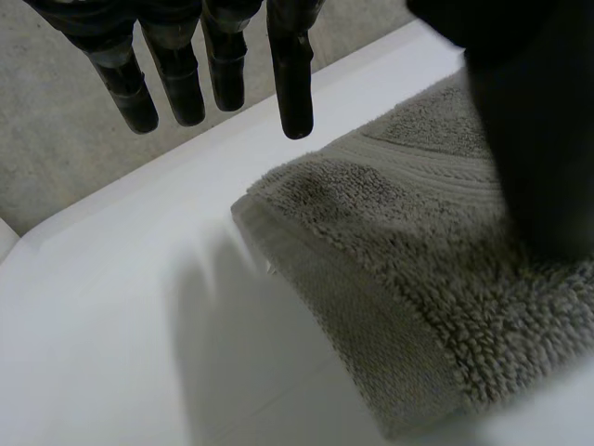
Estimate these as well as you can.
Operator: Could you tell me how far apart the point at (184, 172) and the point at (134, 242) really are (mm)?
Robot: roughly 150 millimetres
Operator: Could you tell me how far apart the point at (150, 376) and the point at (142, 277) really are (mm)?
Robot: roughly 90 millimetres
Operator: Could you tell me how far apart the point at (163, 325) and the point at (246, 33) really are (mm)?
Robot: roughly 536 millimetres
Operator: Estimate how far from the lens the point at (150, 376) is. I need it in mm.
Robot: roughly 155 millimetres
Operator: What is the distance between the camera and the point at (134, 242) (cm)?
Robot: roughly 28.9 centimetres
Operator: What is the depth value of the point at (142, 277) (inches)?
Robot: roughly 9.1 inches
